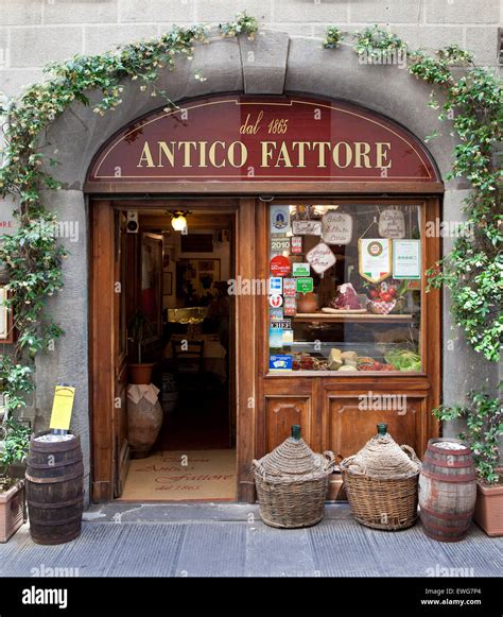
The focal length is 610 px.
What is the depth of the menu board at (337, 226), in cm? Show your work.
Opposite edges: (337, 212), (337, 245)
Physical span ~ 29.0 cm
Span in pixels = 245 - 212 = 33 px
Distance = focal length * physical span / span in pixels = 610 * 29.0 / 33 = 536.1 cm
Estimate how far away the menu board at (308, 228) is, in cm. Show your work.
Opposite edges: (291, 227), (321, 228)
Physical span ~ 26.1 cm
Span in pixels = sqrt((321 - 291)**2 + (228 - 227)**2) = 30 px
Distance = focal length * physical span / span in pixels = 610 * 26.1 / 30 = 530.7 cm
